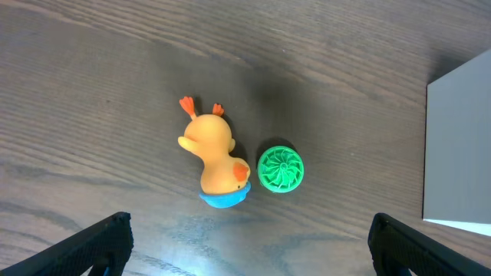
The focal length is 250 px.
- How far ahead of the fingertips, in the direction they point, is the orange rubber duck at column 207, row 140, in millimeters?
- Estimated 158 millimeters.
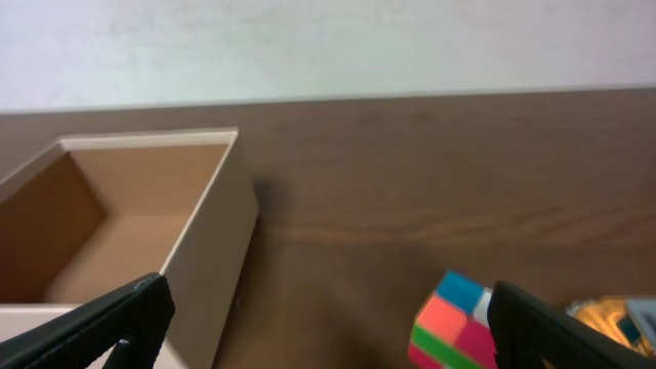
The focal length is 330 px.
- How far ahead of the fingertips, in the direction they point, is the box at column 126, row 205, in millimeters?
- Estimated 250 millimeters.
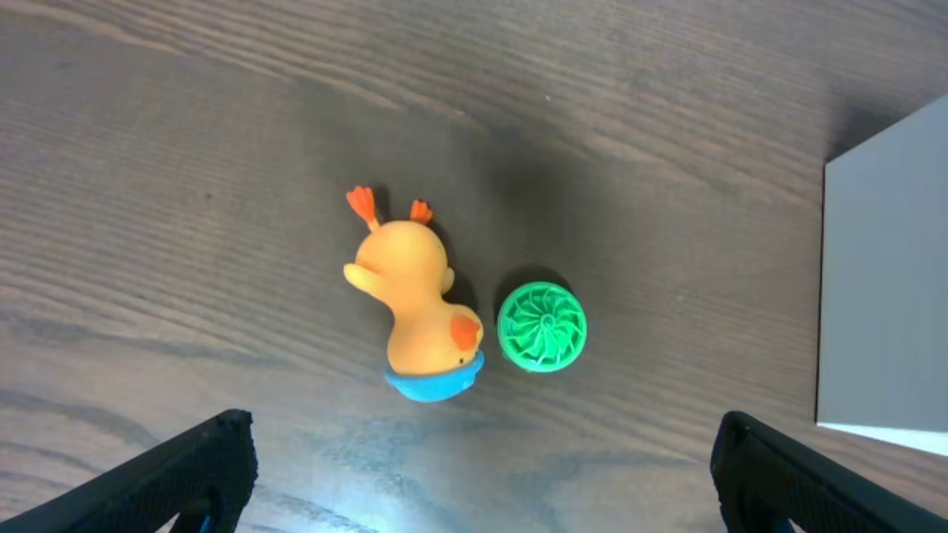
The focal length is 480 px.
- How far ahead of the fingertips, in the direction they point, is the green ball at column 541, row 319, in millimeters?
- Estimated 161 millimeters.
